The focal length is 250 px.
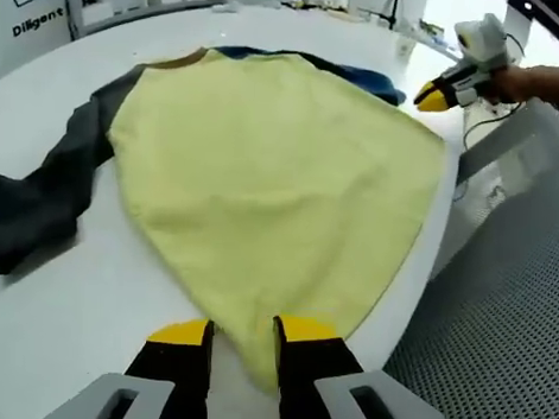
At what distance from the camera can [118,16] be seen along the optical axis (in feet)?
4.13

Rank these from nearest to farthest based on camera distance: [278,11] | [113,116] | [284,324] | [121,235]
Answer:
[284,324], [121,235], [113,116], [278,11]

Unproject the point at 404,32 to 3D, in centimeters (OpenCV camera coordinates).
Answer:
(170.3, -221.2, 235.6)

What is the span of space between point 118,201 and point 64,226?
48 millimetres

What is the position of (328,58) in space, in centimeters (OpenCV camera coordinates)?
(11.3, -31.5, 45.9)

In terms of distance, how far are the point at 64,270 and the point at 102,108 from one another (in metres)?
0.21

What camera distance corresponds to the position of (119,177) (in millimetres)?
180

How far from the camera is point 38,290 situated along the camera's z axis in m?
0.11

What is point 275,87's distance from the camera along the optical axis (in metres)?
0.31

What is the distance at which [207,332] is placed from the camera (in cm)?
9.3

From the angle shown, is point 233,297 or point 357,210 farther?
point 357,210

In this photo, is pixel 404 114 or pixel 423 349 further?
pixel 404 114

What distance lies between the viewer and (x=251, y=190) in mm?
188

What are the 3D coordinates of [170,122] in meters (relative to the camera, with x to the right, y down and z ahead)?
(-0.110, -0.089, 0.229)

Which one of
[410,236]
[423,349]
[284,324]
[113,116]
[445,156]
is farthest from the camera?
[445,156]

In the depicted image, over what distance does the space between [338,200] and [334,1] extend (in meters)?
2.43

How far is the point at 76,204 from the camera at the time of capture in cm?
15.0

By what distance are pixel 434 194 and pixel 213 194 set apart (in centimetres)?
21.9

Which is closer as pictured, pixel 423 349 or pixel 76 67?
pixel 423 349

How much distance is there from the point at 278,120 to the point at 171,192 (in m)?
0.14

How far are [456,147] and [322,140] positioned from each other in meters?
0.24

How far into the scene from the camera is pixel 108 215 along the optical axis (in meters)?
0.16

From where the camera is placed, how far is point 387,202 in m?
0.21
